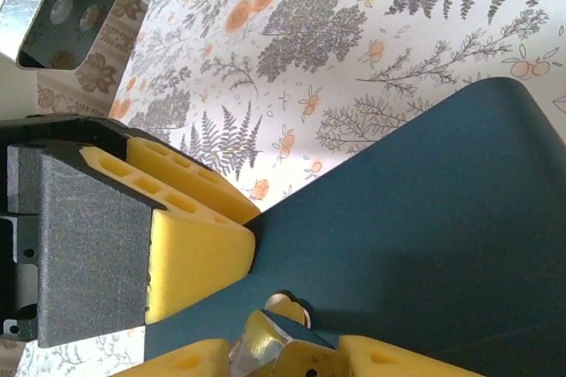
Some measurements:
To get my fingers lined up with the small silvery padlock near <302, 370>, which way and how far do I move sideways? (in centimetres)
0.3 centimetres right.
